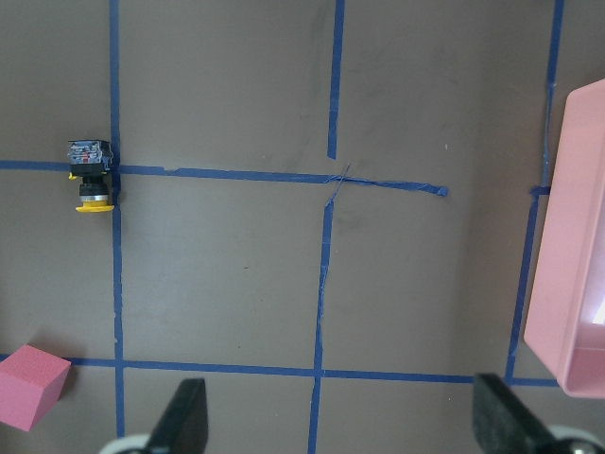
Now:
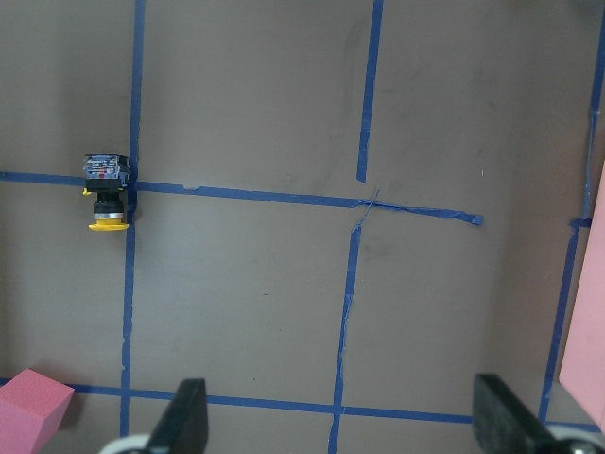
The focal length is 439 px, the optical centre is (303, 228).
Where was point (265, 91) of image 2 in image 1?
[237, 74]
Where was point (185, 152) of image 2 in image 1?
[164, 136]
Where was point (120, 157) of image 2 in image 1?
[102, 142]
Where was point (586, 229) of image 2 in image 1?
[545, 196]
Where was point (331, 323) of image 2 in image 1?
[308, 292]
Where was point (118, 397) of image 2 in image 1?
[113, 368]
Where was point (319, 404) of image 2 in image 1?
[301, 368]
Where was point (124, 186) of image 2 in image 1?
[107, 170]
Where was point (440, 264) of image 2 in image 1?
[408, 234]
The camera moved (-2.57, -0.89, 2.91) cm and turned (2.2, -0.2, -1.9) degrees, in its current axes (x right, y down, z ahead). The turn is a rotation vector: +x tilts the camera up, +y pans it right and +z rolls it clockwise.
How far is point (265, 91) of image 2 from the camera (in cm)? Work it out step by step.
Match in image 1: (237, 74)
Lens distortion: small
Without the rotation = (237, 74) rotated by (-2.2, 0.2, 1.9) degrees = (244, 91)
Shift in x = 244 - 265 = -21 px
Pixels from centre = 244 - 303 = -59 px
Depth = (focal length × move right - pixels from centre × move ahead) / shift = (439 × (-2.57) - (-59) × 2.91) / (-21) = (-1128.23 - (-171.69)) / (-21) = -956.54 / (-21) = 45.5 cm
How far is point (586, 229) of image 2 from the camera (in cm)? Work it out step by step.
Match in image 1: (545, 196)
Lens distortion: small
Without the rotation = (545, 196) rotated by (-2.2, 0.2, 1.9) degrees = (547, 221)
Shift in x = 547 - 586 = -39 px
Pixels from centre = 547 - 303 = 244 px
Depth = (focal length × move right - pixels from centre × move ahead) / shift = (439 × (-2.57) - 244 × 2.91) / (-39) = (-1128.23 - 710.04) / (-39) = -1838.27 / (-39) = 47.1 cm
